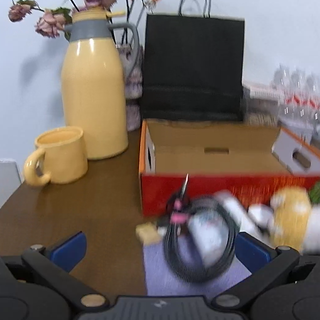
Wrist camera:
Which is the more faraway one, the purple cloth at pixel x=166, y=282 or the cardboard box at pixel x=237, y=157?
Looks like the cardboard box.

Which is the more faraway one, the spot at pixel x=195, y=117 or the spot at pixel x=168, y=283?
Looks like the spot at pixel x=195, y=117.

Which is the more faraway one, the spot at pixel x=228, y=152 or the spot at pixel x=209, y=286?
Looks like the spot at pixel x=228, y=152.

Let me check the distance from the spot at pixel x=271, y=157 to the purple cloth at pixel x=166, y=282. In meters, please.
It's about 0.412 metres.

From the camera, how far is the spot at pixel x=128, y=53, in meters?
0.531 metres from the camera.

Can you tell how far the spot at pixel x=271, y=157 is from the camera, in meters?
Roughly 0.500 metres.

